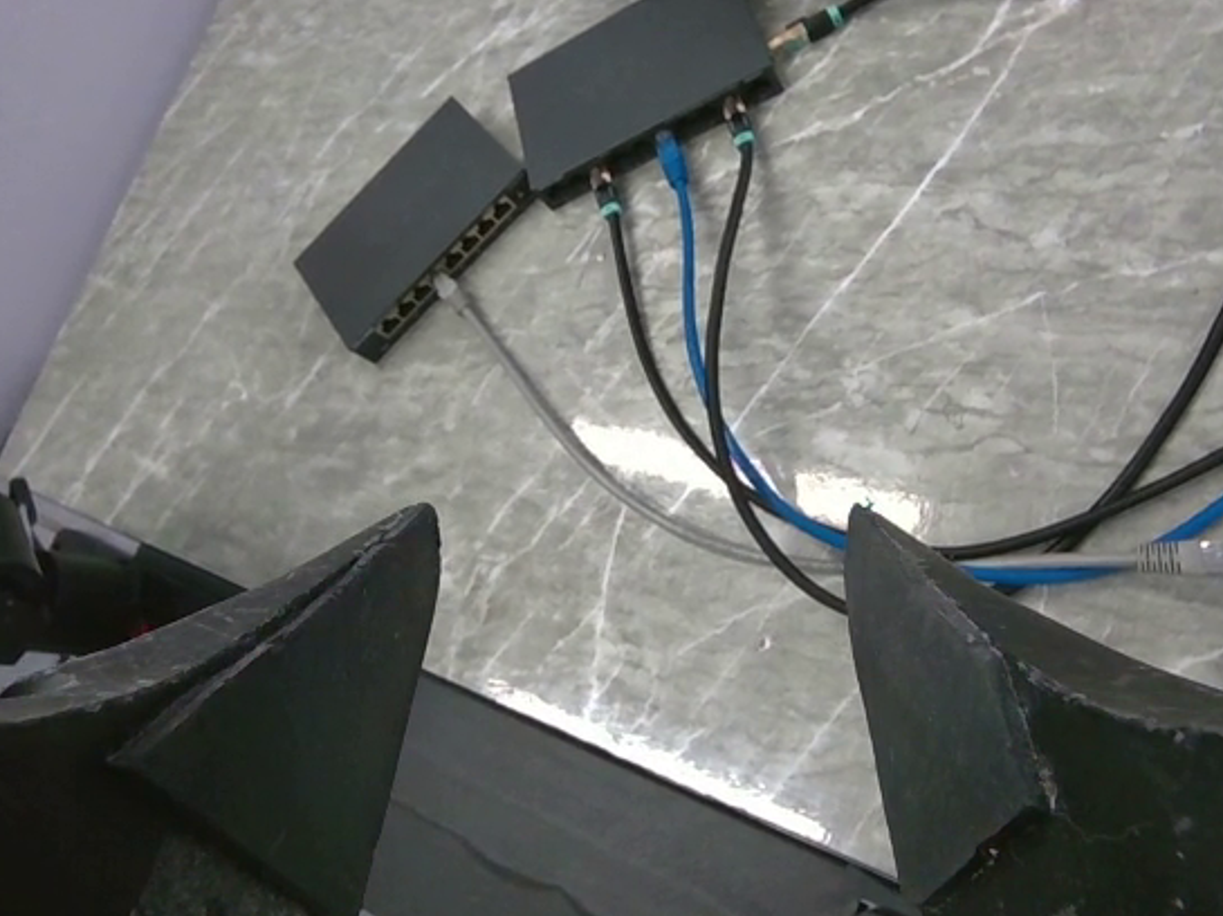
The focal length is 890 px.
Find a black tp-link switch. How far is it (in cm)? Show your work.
Pixel: (449, 191)
Endpoints: (328, 318), (498, 141)
Span in pixels = sqrt((498 - 328)^2 + (318 - 141)^2) = 245 px
True span: about 15.8 cm
Depth = focal length * true span / span in pixels = 890 * 15.8 / 245 = 57.4 cm
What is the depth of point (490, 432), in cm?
51.9
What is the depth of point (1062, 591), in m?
0.37
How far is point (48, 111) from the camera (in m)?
0.76
